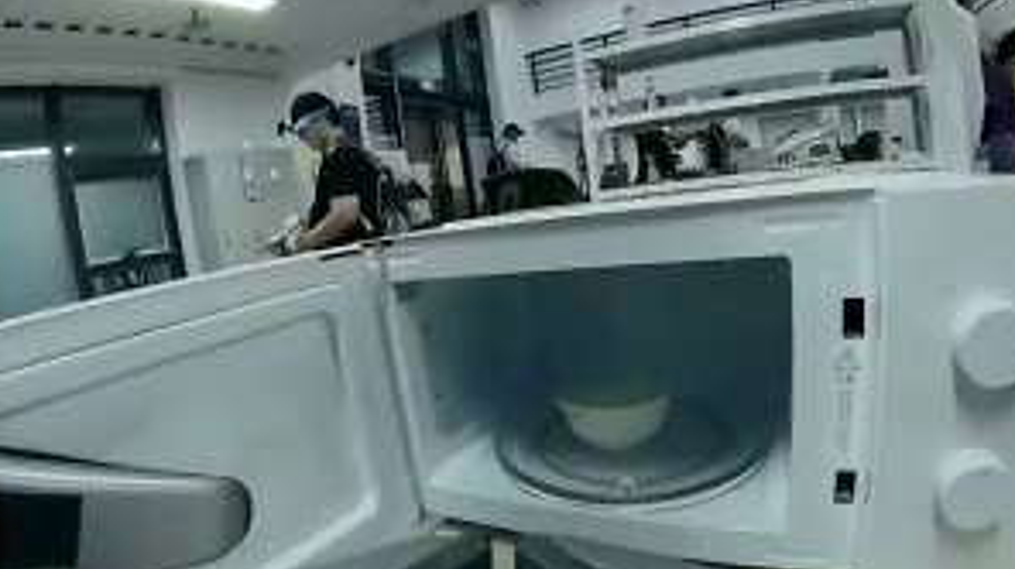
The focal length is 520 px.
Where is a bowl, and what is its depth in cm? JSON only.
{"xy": [605, 419], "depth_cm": 42.2}
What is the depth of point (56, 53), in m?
3.063
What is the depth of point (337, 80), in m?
5.241
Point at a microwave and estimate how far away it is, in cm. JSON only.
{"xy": [841, 365], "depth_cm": 26.1}
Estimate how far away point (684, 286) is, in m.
0.558
